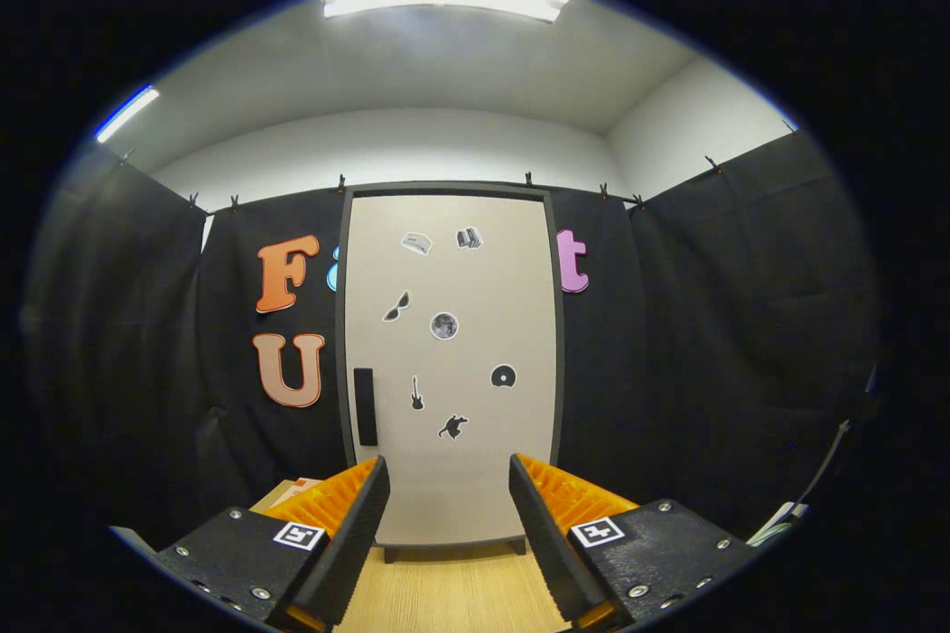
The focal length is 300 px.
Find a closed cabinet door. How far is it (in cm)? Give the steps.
Pixel: (449, 361)
Opposite edges: (337, 368), (562, 368)
Apparent size = 562 - 337 = 225 px
Actual size ≈ 40.8 cm
Distance from the camera = focal length * actual size / apparent size = 300 * 40.8 / 225 = 54.4 cm
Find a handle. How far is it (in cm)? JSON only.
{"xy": [364, 406], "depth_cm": 47.0}
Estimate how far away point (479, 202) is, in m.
0.526
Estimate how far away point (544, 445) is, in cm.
51.8
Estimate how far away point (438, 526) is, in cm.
49.9
